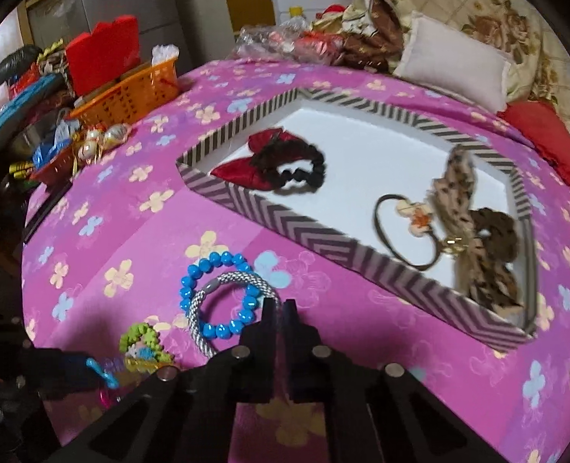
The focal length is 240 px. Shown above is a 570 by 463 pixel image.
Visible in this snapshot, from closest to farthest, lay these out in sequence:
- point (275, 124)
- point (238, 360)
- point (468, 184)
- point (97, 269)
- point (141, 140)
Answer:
point (238, 360) → point (468, 184) → point (97, 269) → point (275, 124) → point (141, 140)

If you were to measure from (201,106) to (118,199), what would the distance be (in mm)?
278

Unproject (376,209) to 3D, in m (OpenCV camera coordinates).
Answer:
(0.076, -0.019, 0.184)

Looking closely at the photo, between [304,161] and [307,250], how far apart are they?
110mm

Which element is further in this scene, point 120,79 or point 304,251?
point 120,79

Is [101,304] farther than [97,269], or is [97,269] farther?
[97,269]

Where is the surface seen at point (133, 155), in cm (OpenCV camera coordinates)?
(-25.2, -13.3, 32.1)

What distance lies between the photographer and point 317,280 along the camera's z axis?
0.154 metres

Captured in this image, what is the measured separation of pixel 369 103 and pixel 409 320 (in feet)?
0.871

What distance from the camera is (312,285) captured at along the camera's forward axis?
152 millimetres

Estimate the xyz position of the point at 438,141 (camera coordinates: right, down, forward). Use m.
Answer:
(0.194, -0.116, 0.234)

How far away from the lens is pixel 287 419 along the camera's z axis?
99 mm

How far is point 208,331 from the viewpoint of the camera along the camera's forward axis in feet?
0.431

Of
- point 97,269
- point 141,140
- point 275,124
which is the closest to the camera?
point 97,269

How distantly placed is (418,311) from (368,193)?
0.363 ft

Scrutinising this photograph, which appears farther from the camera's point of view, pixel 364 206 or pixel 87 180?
pixel 87 180

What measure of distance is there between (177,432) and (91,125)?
606mm

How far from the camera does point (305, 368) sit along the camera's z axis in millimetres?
72

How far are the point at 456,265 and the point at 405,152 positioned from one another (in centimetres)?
15.1

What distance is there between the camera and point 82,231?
0.219 meters

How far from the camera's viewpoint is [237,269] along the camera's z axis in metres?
0.159

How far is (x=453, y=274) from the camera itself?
0.142 metres

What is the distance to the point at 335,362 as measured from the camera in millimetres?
70
